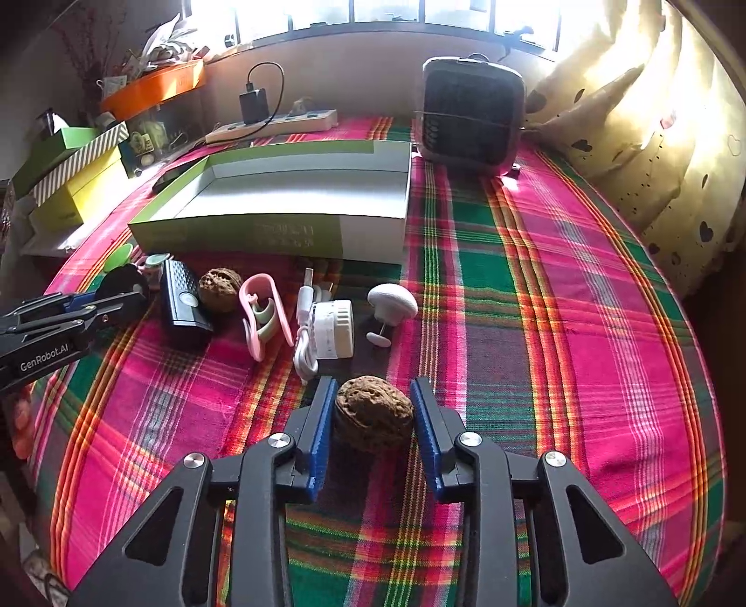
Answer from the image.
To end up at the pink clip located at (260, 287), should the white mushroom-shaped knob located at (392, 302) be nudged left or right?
left
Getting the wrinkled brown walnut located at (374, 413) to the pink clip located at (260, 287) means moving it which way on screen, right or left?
left
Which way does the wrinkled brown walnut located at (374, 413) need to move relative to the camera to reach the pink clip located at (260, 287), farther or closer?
farther
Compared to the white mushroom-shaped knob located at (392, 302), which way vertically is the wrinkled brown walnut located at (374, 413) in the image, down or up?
down
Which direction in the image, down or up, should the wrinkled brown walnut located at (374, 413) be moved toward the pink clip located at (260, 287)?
up
